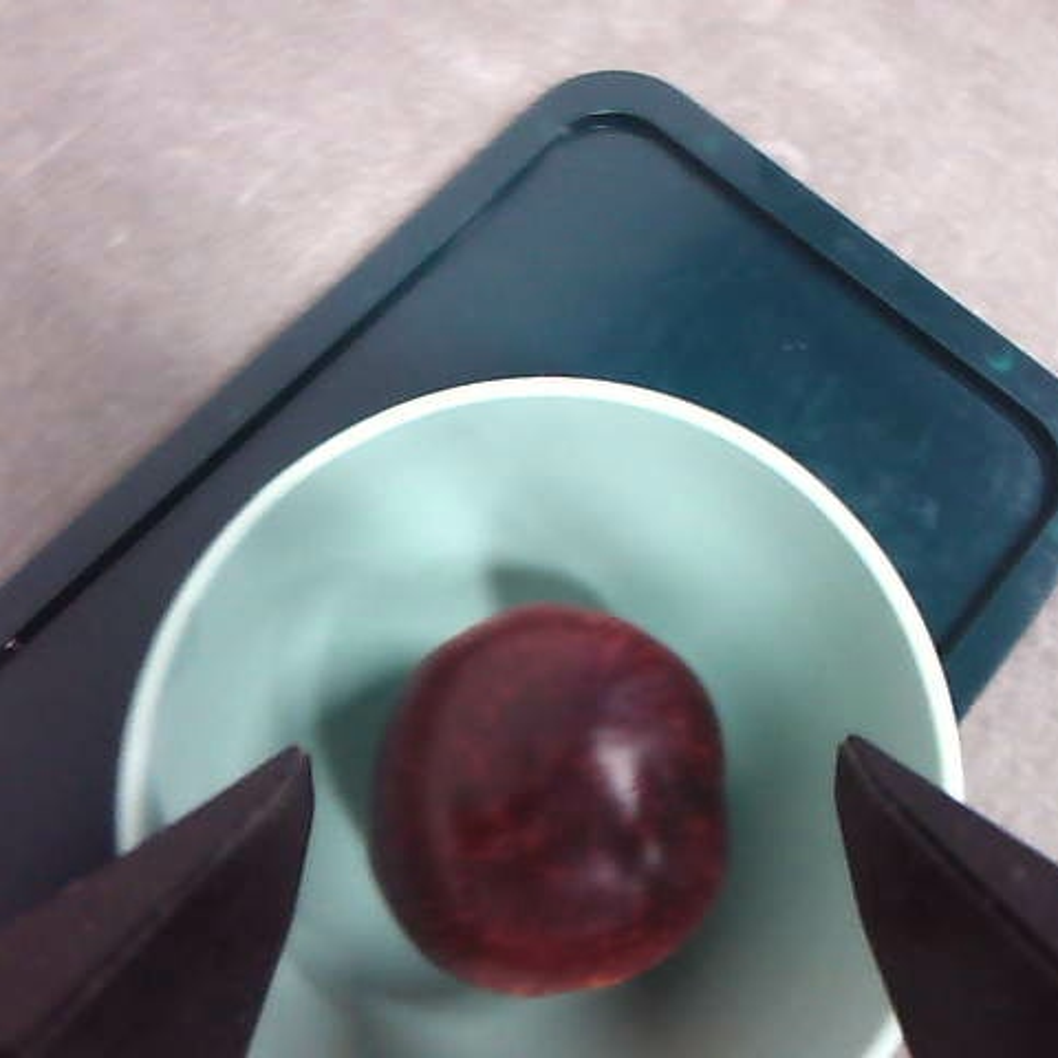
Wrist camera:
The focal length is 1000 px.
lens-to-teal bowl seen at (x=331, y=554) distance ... 175 mm.
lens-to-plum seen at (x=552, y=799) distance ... 151 mm.
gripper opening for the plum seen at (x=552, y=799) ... 58 mm.
